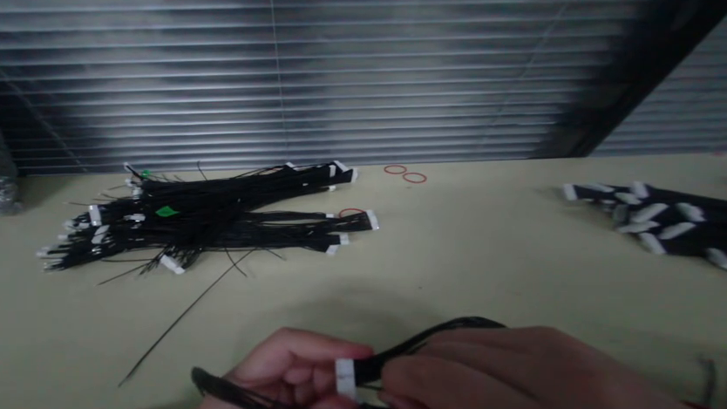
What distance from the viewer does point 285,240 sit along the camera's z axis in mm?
297

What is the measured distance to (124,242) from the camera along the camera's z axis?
9.55 inches

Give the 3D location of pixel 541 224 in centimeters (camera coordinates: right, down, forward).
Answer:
(21.0, 3.3, 39.6)

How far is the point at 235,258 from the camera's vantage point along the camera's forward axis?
0.851 feet

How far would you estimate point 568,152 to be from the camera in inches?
23.03

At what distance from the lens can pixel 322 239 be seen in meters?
0.310

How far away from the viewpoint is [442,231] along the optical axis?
0.355m

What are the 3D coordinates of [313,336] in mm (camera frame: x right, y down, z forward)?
(-25, 86, 133)

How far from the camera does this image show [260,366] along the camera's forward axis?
11.9 cm

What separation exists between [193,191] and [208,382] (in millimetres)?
311

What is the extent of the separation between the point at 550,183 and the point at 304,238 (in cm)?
40.8

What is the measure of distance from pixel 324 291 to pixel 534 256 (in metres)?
0.226

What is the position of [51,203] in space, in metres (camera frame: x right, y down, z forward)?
(-0.426, -0.004, 0.297)

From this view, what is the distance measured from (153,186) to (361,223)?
1.028ft

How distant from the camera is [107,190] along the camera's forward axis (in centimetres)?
35.2

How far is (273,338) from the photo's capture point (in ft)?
0.426
